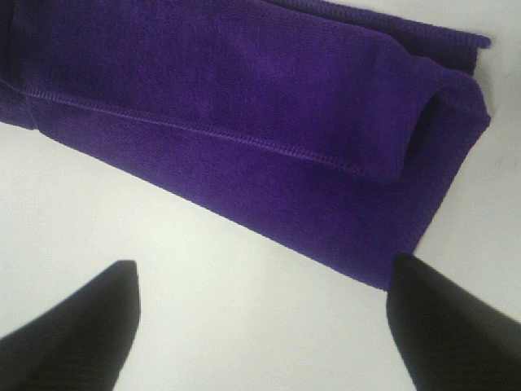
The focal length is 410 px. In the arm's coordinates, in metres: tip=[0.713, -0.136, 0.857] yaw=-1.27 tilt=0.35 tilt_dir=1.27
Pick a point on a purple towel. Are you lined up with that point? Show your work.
Purple towel: pixel (319, 122)
Where the gripper would land: (310, 212)
Offset right in the image ≈ 0.002 m
Offset up in the image ≈ 0.047 m
Image right, in the arm's axes = (cos(yaw), sin(yaw)) = (cos(-1.27), sin(-1.27)) = (0.296, -0.955)
Image up, in the arm's axes = (-sin(yaw), cos(yaw)) = (0.955, 0.296)
Move = offset right · image right + offset up · image up = 0.002 · (0.296, -0.955) + 0.047 · (0.955, 0.296) = (0.045, 0.012) m
Goal = tip + move = (0.713, -0.136) + (0.045, 0.012) = (0.758, -0.124) m
Distance to move = √(0.045² + 0.012²) = 0.047 m
Lined up (within 0.02 m)? 0.047 ≥ 0.02, so no
